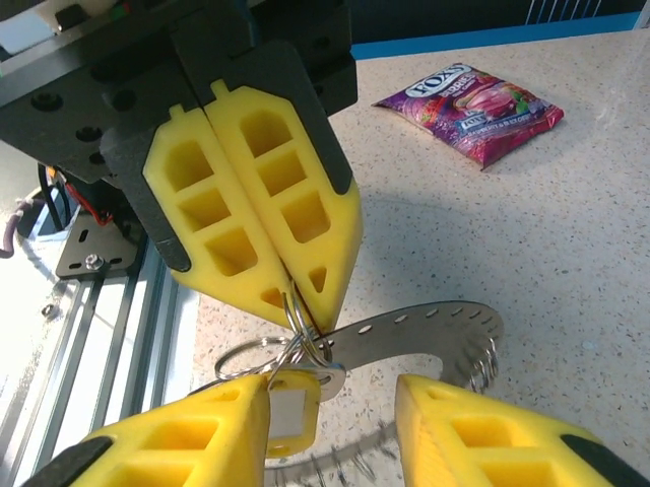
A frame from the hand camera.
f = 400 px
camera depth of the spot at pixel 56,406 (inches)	10.7
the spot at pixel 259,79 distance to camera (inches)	3.7
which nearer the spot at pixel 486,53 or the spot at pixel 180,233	spot at pixel 180,233
